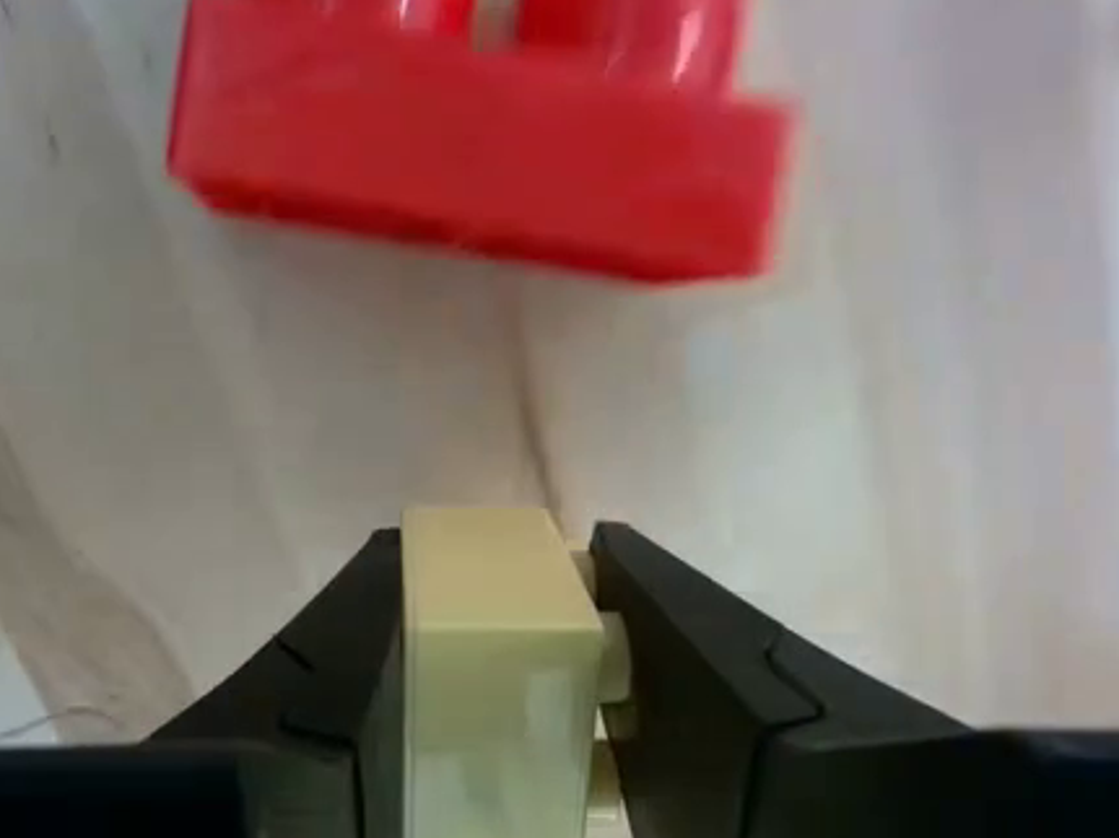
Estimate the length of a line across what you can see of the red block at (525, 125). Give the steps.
Physical size ~ 6.1 cm
Endpoints: (172, 125), (790, 125)
Apparent size = 790 - 172 = 618 px
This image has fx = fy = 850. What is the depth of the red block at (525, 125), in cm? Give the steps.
Distance from the camera = focal length * physical size / apparent size = 850 * 6.1 / 618 = 8.4 cm
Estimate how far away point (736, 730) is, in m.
0.063
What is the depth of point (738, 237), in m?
0.087
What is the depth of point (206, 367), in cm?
11.5
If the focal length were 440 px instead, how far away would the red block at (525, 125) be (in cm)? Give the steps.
Distance from the camera = focal length * physical size / apparent size = 440 * 6.1 / 618 = 4.3 cm
